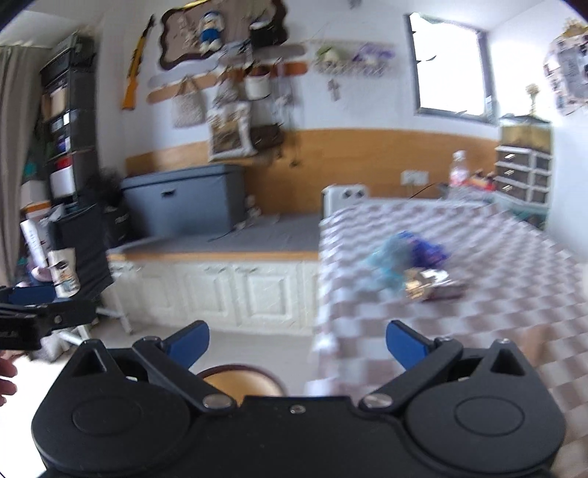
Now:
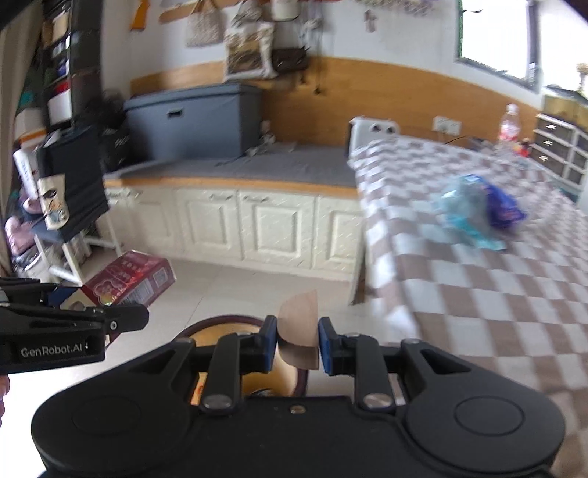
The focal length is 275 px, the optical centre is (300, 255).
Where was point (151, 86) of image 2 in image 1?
[145, 165]
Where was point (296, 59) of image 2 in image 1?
[271, 135]
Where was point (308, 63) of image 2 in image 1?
[282, 138]
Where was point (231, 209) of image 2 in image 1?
[225, 280]
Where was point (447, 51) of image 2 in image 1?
[407, 106]
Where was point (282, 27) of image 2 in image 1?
[257, 105]
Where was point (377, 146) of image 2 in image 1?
[340, 214]
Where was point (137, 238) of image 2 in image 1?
[141, 308]
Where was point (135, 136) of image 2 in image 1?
[133, 214]
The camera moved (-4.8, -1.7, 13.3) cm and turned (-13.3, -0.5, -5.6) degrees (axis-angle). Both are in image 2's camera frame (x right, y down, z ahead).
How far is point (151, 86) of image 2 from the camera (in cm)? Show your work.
Same point in image 1: (145, 165)
Lens distortion: too large to triangulate
Depth: about 139.0 cm
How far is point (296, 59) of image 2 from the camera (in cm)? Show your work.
Same point in image 1: (271, 135)
Lens distortion: too large to triangulate
Depth: about 118.2 cm
